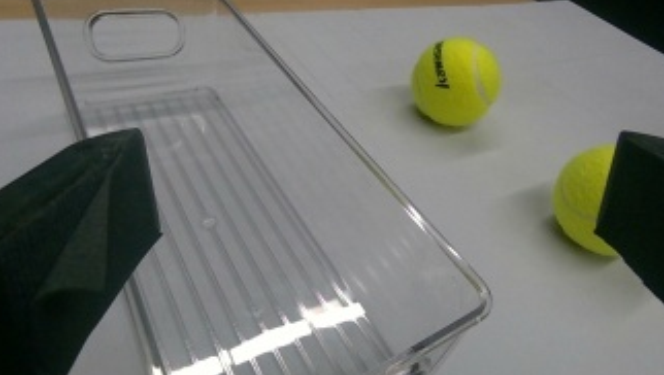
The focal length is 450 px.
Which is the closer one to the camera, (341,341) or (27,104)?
(341,341)

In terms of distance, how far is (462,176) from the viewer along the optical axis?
0.310m

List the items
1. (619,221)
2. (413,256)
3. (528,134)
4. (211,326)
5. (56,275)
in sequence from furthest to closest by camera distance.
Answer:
1. (528,134)
2. (211,326)
3. (413,256)
4. (619,221)
5. (56,275)

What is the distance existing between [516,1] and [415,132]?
486mm

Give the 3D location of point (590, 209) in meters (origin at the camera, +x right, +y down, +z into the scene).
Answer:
(0.147, 0.012, 0.245)

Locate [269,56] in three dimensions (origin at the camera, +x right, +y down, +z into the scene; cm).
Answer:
(-3.3, -6.9, 23.7)

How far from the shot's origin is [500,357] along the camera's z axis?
0.211 meters

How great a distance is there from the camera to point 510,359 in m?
0.211

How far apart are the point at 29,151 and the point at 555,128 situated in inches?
15.25

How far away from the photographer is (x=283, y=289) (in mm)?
219

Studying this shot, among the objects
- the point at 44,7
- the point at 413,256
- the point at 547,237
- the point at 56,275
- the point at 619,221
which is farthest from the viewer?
the point at 547,237

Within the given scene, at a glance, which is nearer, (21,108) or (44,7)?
(44,7)

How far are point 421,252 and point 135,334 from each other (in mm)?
121

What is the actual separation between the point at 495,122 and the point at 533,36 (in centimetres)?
25.2

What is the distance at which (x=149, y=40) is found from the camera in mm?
346

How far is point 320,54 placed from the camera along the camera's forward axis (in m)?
0.402

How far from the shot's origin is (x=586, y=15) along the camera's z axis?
2.182ft

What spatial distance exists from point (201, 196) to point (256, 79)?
0.244 feet

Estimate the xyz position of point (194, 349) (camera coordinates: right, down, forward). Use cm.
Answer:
(-5.6, 6.7, 19.0)

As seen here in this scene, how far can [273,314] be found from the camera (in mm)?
208

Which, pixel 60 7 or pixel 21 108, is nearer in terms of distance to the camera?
pixel 60 7

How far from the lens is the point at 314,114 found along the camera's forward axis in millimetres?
211

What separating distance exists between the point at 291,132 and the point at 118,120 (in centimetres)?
12.2
